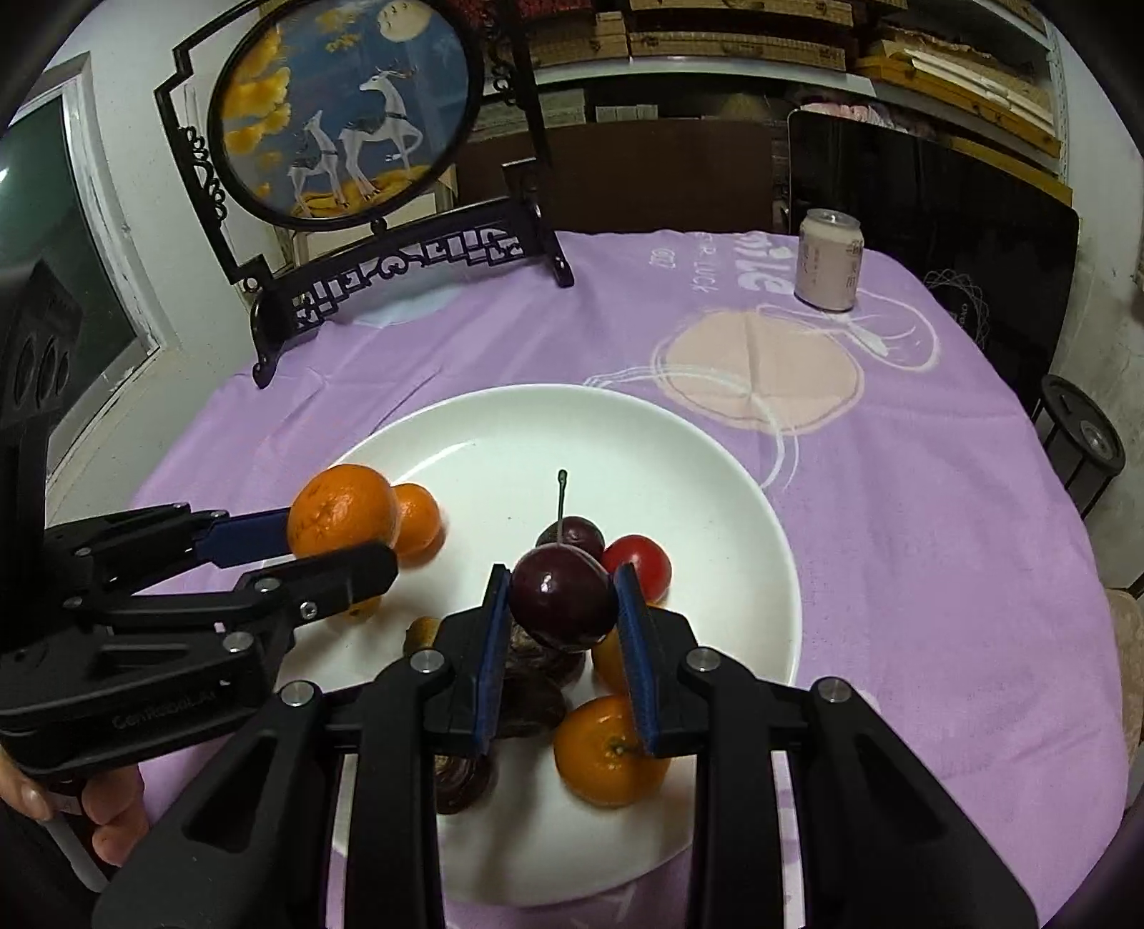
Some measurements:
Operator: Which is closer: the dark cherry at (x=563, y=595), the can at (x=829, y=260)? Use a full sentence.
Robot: In this photo, of the dark cherry at (x=563, y=595) and the can at (x=829, y=260), the one closer to the camera is the dark cherry.
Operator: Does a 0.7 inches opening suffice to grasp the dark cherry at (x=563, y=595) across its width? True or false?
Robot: False
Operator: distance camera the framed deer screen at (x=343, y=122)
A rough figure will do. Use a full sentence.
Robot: In this image, the depth of the framed deer screen at (x=343, y=122) is roughly 30 centimeters.
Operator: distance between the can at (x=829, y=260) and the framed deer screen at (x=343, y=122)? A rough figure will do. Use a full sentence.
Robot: The straight-line distance between the can at (x=829, y=260) and the framed deer screen at (x=343, y=122) is 50 centimeters.
